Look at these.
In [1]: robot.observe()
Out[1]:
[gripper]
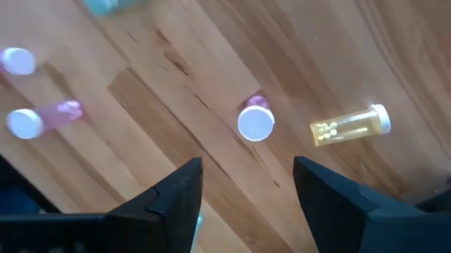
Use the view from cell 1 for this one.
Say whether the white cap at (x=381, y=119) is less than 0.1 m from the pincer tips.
no
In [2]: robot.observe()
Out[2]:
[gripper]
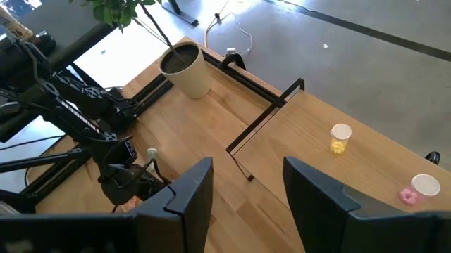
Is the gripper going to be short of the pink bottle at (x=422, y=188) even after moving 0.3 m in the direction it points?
no
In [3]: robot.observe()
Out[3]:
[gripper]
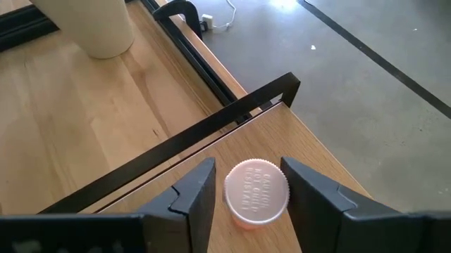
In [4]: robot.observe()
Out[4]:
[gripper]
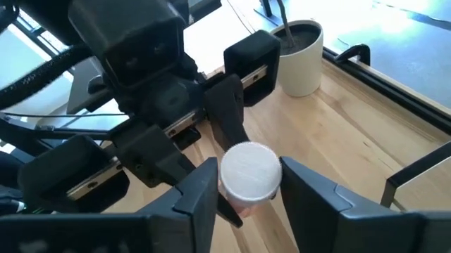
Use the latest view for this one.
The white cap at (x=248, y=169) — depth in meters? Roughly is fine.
0.10
